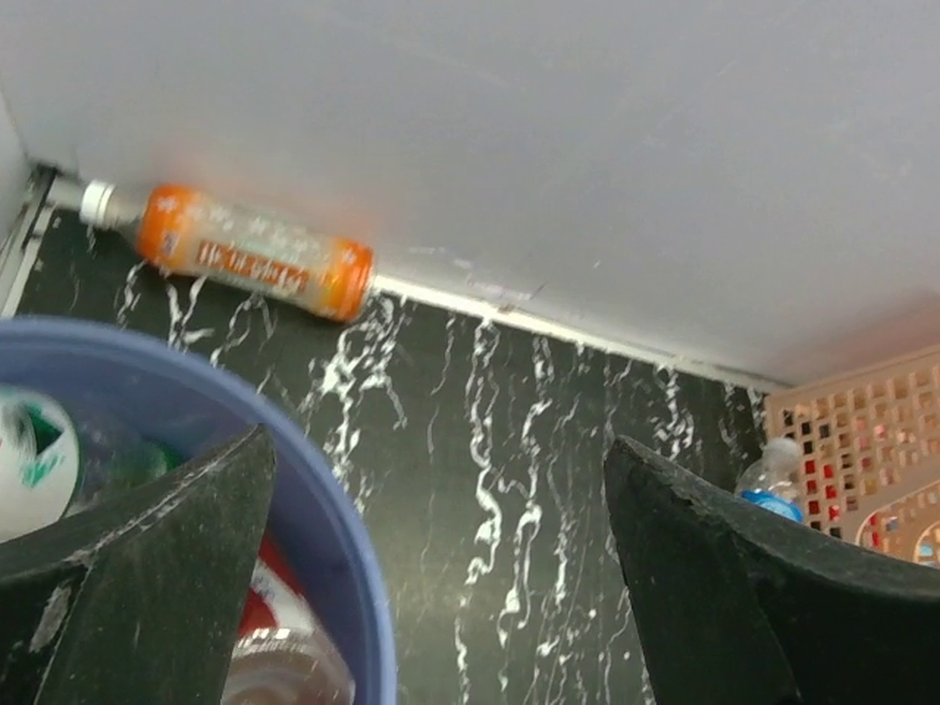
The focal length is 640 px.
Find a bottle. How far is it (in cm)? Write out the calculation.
Location: (197, 235)
Opposite edges: (83, 200), (368, 285)
Size in pixels = sqrt((368 - 83)**2 + (285 - 200)**2) = 297 px
Actual size ~ 21.8 cm
Depth = focal length * actual size / size in pixels = 640 * 21.8 / 297 = 47.0 cm
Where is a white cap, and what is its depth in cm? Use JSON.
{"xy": [99, 191], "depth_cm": 46.4}
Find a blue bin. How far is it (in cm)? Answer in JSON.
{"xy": [172, 395], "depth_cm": 25.4}
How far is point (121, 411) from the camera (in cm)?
27.7
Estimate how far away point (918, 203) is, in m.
0.452
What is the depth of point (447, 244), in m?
0.551
